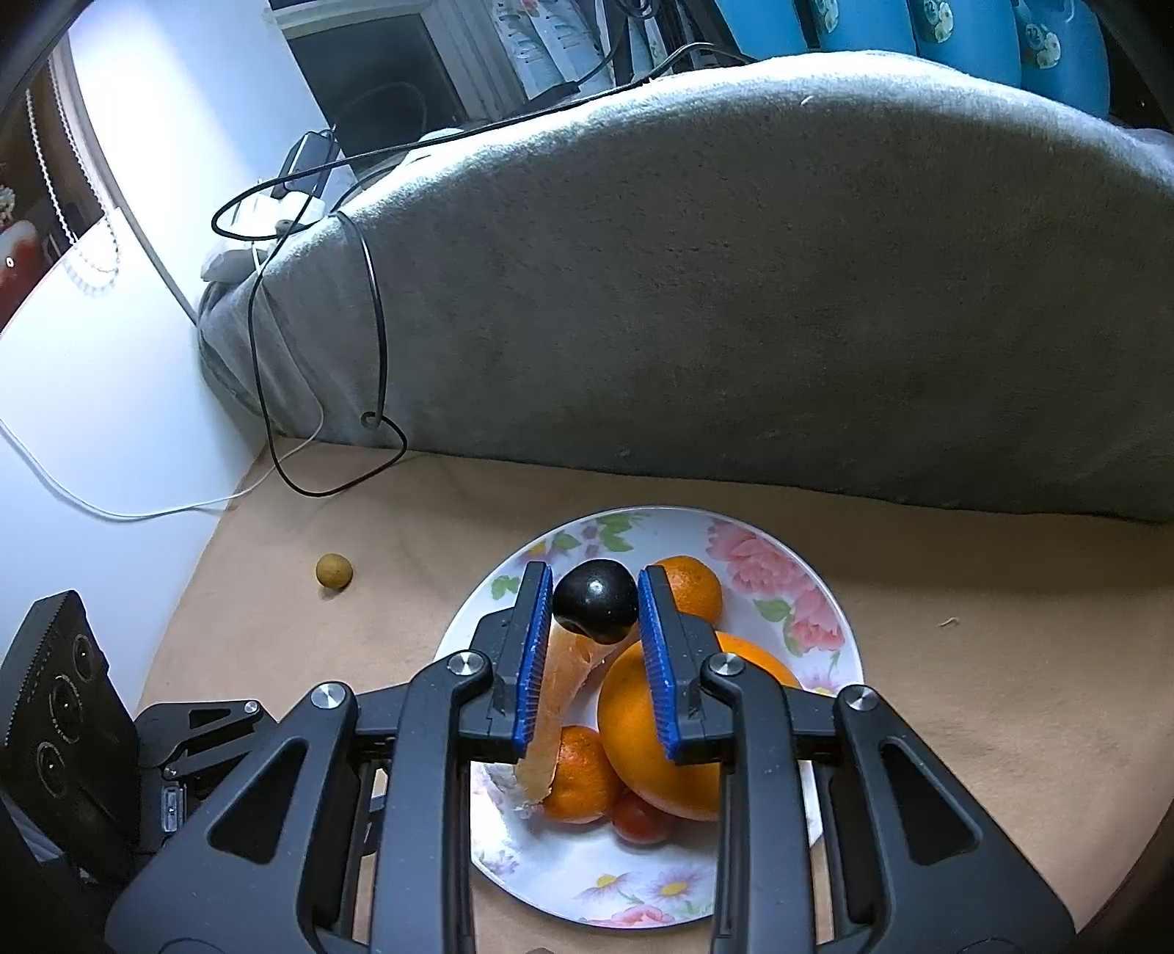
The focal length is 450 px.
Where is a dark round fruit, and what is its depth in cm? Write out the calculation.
Location: (596, 594)
Edge pixels: (583, 634), (613, 560)
Span in the image = √((613 − 583)² + (634 − 560)²) = 80 px
Actual span ≈ 2.2 cm
Distance from the camera = focal length × actual span / span in the image = 450 × 2.2 / 80 = 12.4 cm
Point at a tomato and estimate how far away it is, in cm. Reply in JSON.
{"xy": [637, 823], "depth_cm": 12.2}
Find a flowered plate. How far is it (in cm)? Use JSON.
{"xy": [789, 614], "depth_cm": 15.6}
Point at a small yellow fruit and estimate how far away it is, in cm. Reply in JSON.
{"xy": [332, 571], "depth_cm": 27.0}
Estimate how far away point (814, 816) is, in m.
0.100
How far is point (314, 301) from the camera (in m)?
0.237
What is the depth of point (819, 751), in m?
0.063
